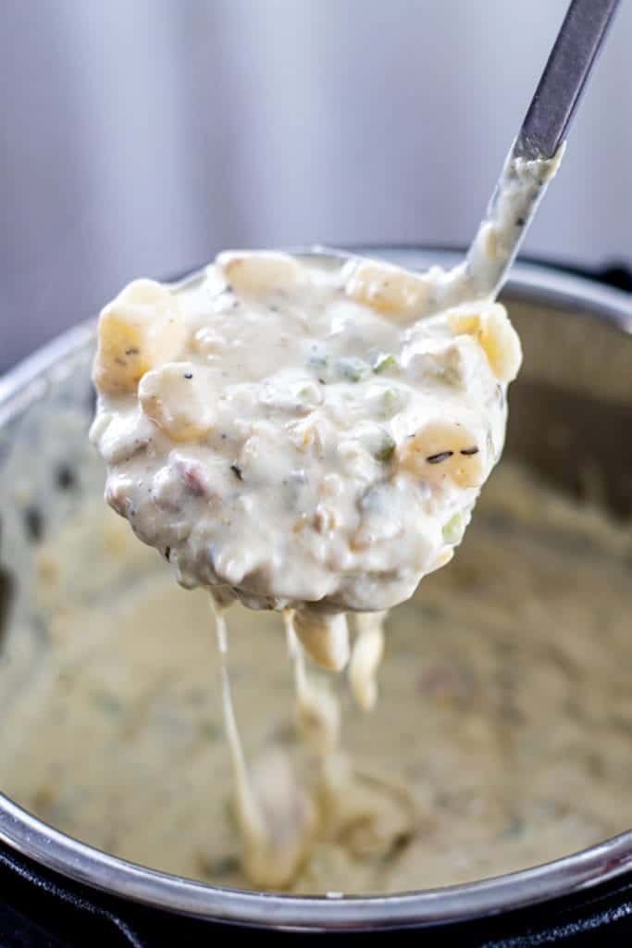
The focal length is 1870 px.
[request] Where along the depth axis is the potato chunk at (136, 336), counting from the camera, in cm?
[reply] approx. 36.5 cm
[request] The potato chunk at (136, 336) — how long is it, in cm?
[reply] approx. 2.4 cm
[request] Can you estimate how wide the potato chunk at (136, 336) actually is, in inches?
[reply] approx. 0.7 in
